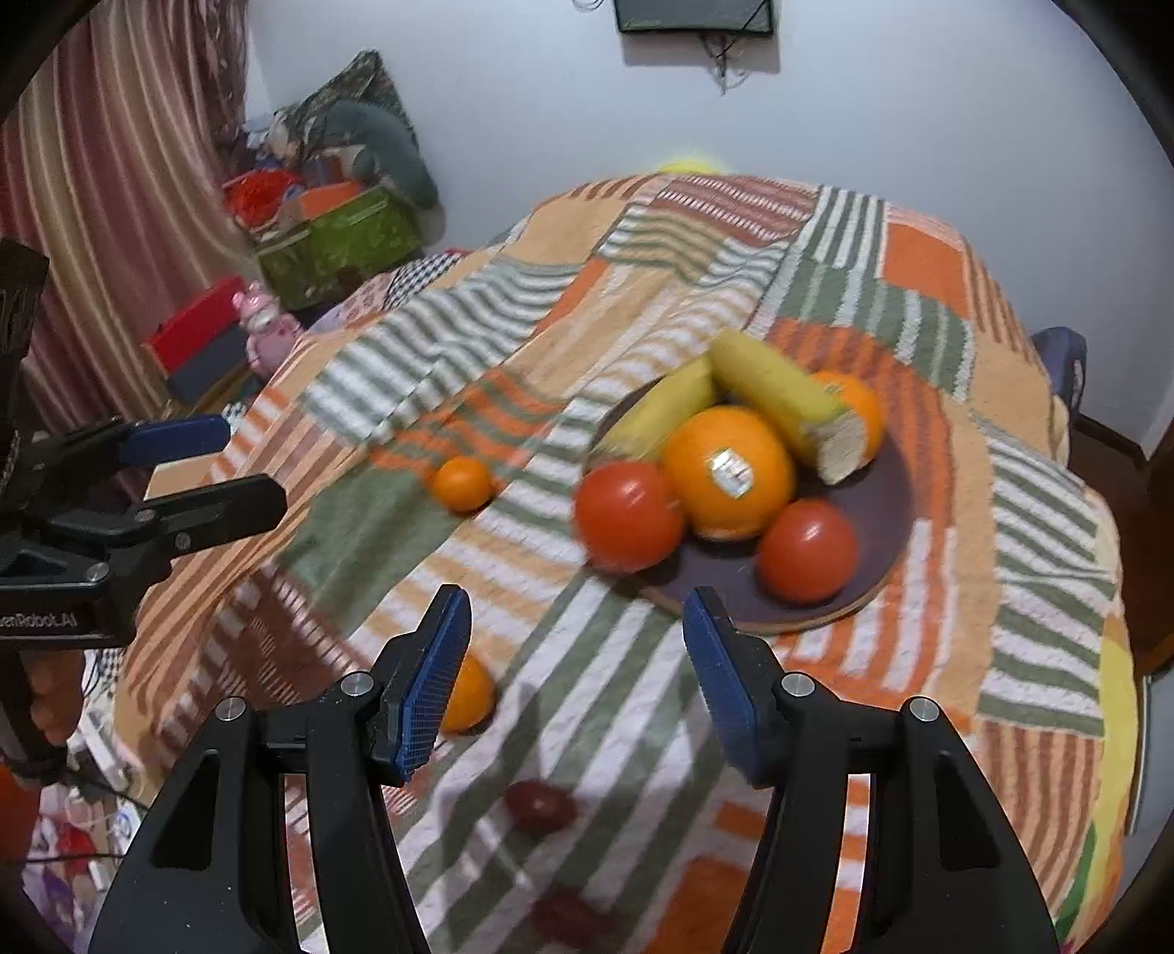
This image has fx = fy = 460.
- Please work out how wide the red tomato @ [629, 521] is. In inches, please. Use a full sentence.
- The red tomato @ [629, 521] is roughly 1.7 inches across.
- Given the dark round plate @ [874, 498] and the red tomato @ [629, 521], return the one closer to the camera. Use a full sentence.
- Of the dark round plate @ [874, 498] and the red tomato @ [629, 521], the camera is closer to the red tomato.
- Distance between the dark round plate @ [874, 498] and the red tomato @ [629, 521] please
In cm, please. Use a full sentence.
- distance from the dark round plate @ [874, 498] to the red tomato @ [629, 521] is roughly 15.1 centimeters
